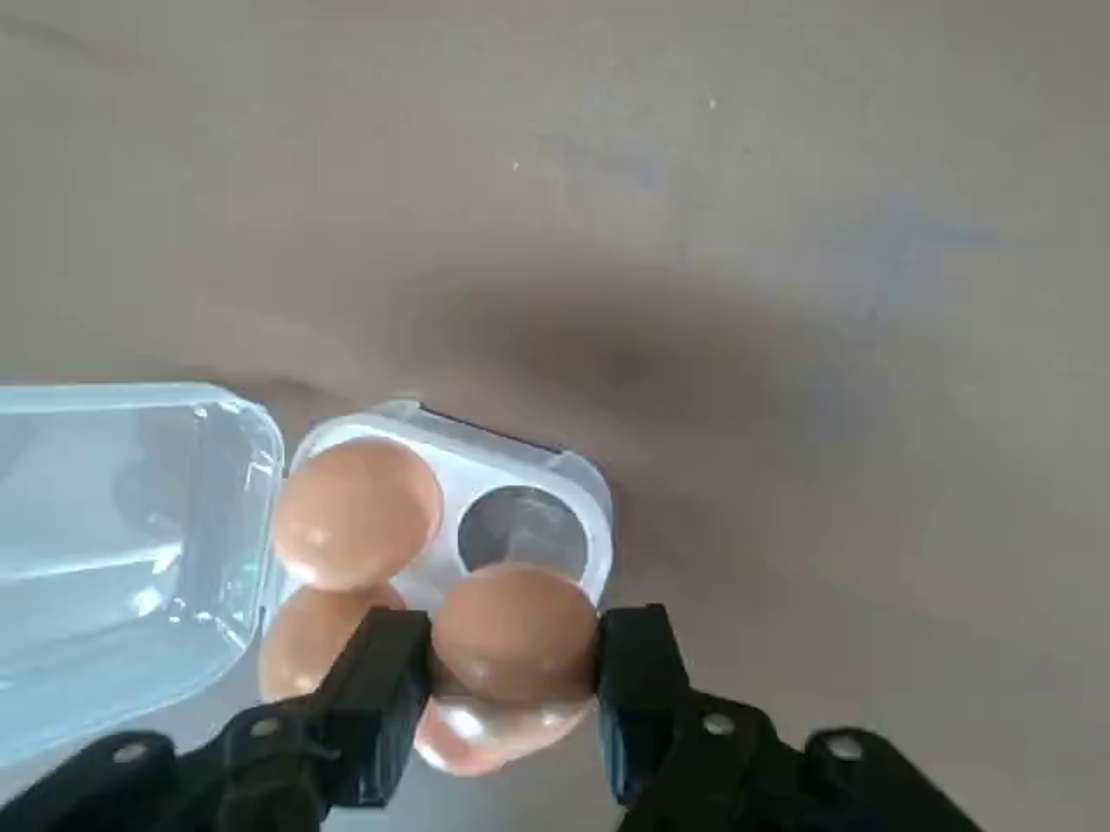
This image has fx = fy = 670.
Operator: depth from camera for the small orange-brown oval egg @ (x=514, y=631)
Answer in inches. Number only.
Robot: 4.8
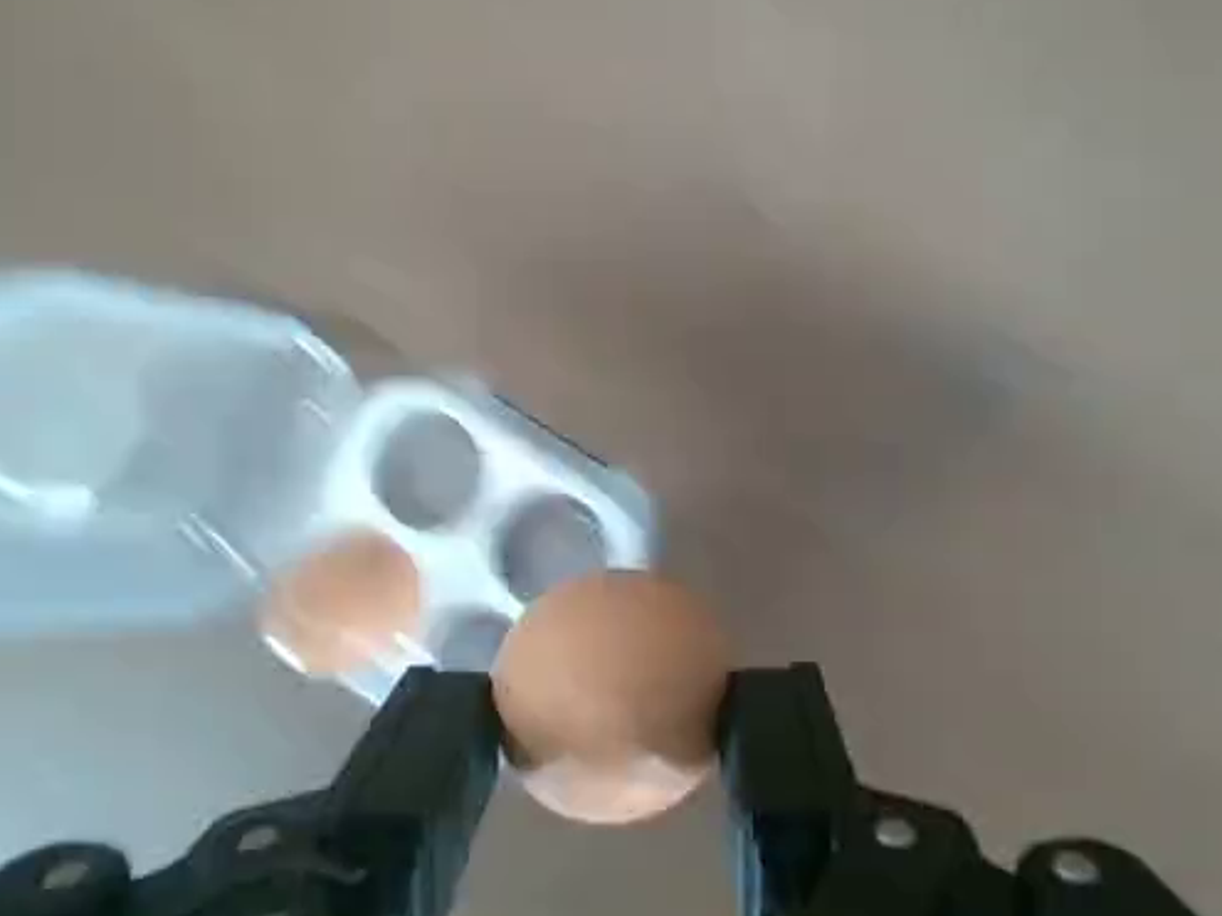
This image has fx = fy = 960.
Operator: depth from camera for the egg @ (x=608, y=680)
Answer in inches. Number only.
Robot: 5.0
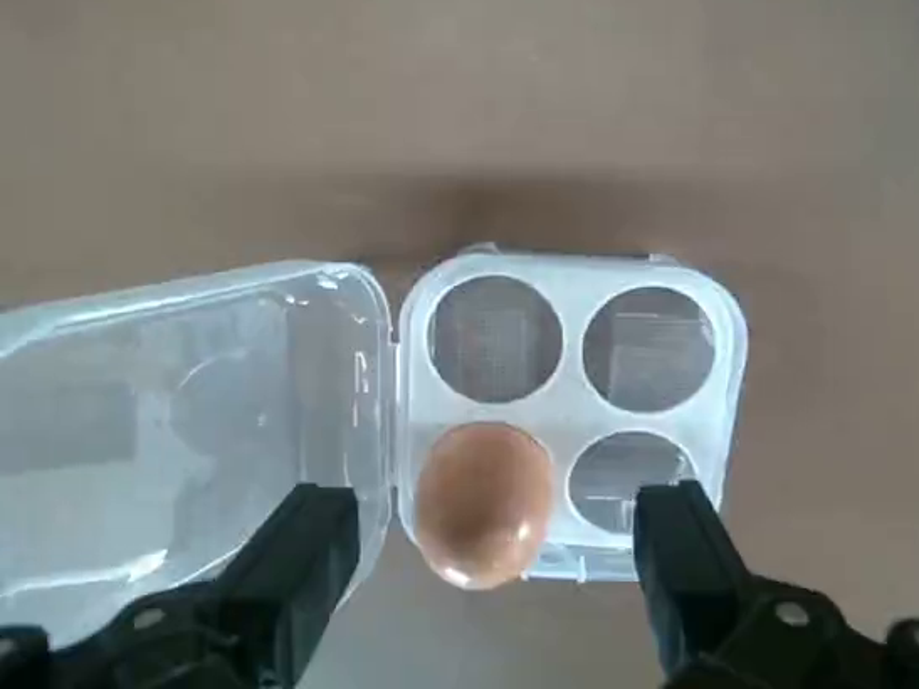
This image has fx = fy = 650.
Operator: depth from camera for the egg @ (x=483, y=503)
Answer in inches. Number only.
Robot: 7.2
